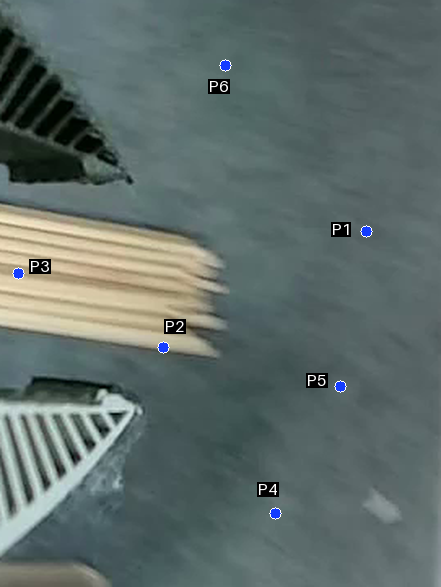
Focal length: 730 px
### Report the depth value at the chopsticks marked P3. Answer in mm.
The camera is 320 millimetres from the chopsticks marked P3.

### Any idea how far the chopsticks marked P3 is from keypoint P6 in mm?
I get 144 millimetres.

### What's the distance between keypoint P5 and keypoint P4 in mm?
About 70 millimetres, straight-line.

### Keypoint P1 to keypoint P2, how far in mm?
Just about 129 millimetres.

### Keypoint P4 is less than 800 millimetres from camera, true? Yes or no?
Yes.

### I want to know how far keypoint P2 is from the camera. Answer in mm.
The camera is 344 millimetres from keypoint P2.

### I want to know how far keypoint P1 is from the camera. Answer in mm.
Looks like 391 millimetres.

